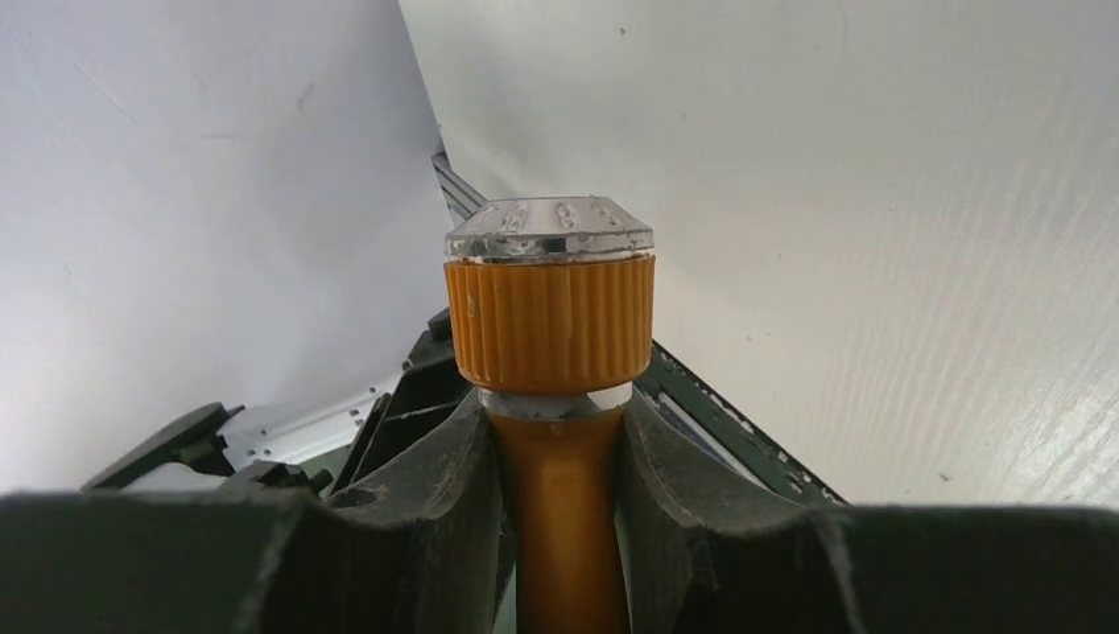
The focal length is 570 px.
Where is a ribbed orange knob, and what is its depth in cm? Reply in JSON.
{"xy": [549, 320], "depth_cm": 9.1}
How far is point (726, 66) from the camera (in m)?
0.24
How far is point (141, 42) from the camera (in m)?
0.53
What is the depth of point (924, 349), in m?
0.22
